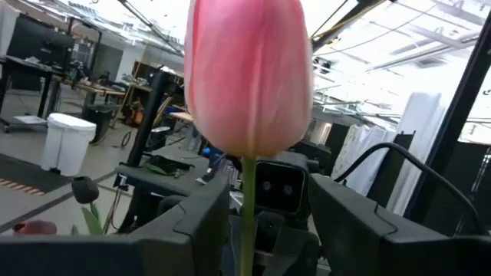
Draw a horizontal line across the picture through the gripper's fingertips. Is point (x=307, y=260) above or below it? In the picture, point (x=307, y=260) is below the gripper's fingertips.
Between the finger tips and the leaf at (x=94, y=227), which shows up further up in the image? The finger tips are further up in the image.
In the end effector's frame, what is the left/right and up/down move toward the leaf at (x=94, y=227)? Move the gripper 26.2 cm to the left and 21.7 cm down.
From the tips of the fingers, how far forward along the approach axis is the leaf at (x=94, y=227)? 23.3 cm from the fingertips.
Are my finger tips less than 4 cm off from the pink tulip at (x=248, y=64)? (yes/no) No.
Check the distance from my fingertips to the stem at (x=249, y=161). approx 2.4 cm
